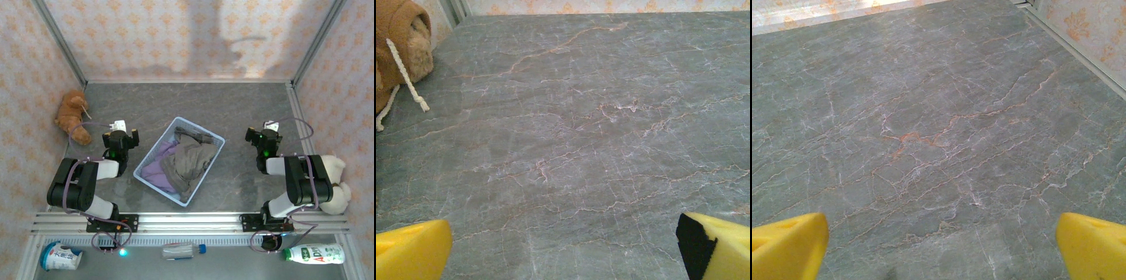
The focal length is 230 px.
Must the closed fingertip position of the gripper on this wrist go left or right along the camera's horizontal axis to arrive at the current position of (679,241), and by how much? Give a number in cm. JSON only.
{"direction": "right", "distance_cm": 4.7}

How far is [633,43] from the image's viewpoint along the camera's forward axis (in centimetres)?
30.1

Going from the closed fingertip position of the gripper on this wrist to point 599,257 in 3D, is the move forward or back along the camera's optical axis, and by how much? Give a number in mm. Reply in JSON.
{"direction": "forward", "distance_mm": 54}

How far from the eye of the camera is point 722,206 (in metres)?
0.159

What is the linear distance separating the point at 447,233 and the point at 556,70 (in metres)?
0.229

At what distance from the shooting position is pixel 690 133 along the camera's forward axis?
20.0 cm

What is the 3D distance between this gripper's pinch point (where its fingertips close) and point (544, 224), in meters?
0.077

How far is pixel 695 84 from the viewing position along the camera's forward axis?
24.0 cm

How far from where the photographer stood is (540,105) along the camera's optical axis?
245 mm

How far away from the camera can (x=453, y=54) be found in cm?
33.3

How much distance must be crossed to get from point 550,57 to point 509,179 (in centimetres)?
18.1

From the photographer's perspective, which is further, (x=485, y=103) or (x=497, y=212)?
(x=485, y=103)

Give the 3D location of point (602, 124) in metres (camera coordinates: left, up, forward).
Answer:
(-0.040, 0.015, 0.218)

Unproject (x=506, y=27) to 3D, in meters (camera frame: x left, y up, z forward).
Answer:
(0.087, 0.185, 0.373)

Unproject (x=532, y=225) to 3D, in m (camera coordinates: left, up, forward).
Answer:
(0.020, -0.061, 0.165)

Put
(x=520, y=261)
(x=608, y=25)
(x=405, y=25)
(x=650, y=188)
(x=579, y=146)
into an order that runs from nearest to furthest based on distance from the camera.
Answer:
(x=520, y=261) < (x=650, y=188) < (x=579, y=146) < (x=405, y=25) < (x=608, y=25)

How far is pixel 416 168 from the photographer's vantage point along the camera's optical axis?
20.9 cm

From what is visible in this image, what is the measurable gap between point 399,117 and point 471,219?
164 mm

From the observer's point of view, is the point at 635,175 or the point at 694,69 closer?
the point at 635,175

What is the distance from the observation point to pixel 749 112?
8.21 inches

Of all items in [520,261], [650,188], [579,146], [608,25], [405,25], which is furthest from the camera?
[608,25]

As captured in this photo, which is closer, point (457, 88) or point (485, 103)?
point (485, 103)

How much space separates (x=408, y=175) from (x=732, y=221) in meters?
0.258

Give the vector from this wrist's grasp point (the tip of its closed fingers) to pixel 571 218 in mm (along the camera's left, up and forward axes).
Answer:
(-7, -21, 72)

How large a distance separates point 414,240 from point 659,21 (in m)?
0.383

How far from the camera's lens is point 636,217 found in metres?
0.161

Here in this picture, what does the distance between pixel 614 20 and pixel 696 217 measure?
34.0 cm
